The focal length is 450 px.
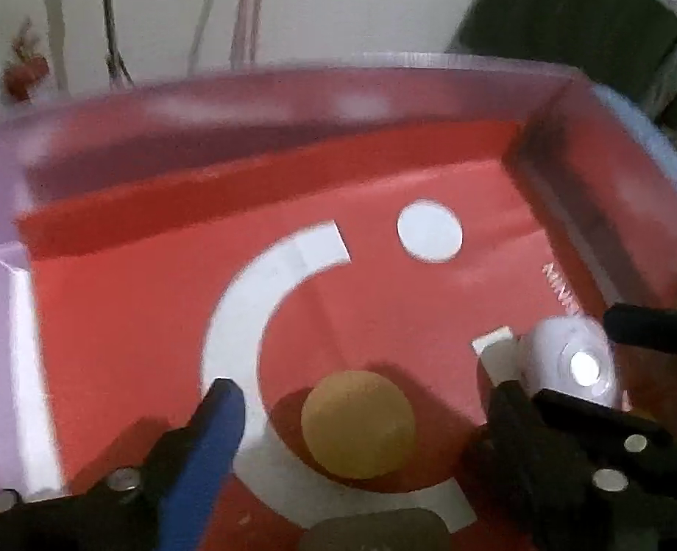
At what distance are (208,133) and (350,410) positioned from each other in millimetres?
117

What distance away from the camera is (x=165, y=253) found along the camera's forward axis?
7.14 inches

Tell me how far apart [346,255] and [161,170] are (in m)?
0.088

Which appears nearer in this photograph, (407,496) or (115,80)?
(407,496)

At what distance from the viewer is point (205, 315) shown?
0.172 meters

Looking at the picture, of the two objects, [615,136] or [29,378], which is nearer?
[29,378]

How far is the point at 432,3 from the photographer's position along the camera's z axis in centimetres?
124.9

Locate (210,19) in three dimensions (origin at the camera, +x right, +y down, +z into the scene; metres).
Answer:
(-0.359, -0.694, 1.065)

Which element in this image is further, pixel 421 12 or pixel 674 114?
pixel 674 114

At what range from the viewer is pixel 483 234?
0.218 m

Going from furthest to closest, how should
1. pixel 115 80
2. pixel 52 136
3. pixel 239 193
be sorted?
pixel 115 80 > pixel 239 193 > pixel 52 136

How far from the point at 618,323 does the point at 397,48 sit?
143.4cm

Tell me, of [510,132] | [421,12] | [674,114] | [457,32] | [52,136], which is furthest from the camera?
[674,114]

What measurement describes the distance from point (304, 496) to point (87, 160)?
148mm

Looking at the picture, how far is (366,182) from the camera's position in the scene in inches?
8.51

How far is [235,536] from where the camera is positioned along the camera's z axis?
0.132 m

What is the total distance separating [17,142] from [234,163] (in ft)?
0.303

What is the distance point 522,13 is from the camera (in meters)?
1.137

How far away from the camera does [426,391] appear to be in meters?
0.172

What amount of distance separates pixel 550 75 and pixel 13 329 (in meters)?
0.283

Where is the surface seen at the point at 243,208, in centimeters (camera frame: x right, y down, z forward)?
(-4.2, -2.9, 19.6)

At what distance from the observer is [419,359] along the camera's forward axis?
0.180 m

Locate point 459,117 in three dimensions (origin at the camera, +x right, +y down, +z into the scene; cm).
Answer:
(6.0, -8.0, 21.4)
